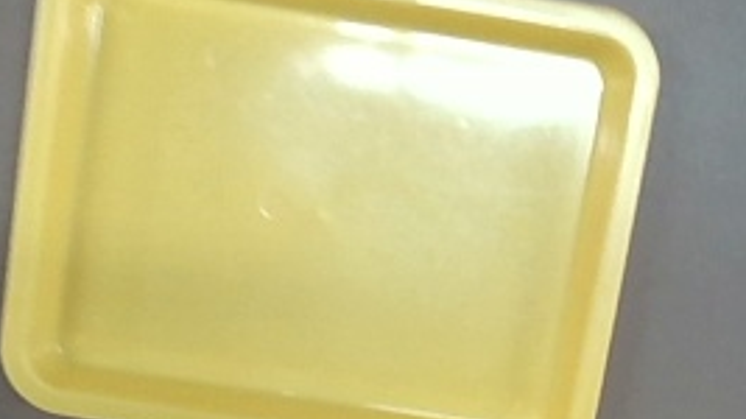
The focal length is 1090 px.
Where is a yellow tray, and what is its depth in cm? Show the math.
Pixel: (328, 196)
Edge pixels: (22, 162), (624, 254)
Apparent span = √((624 − 22)² + (254 − 162)²) = 609 px
Actual span ≈ 33.0 cm
Distance from the camera = focal length × actual span / apparent span = 1090 × 33.0 / 609 = 59.1 cm
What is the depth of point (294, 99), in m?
0.604
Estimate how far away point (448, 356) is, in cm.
62.4
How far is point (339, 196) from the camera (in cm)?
61.2
